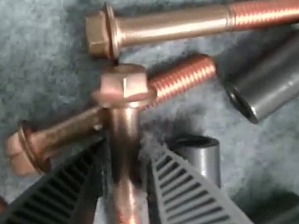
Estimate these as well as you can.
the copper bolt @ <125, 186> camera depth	11.5 centimetres
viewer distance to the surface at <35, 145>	11.6 centimetres
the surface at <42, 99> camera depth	11.9 centimetres
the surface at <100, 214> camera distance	13.0 centimetres
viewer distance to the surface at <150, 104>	11.2 centimetres
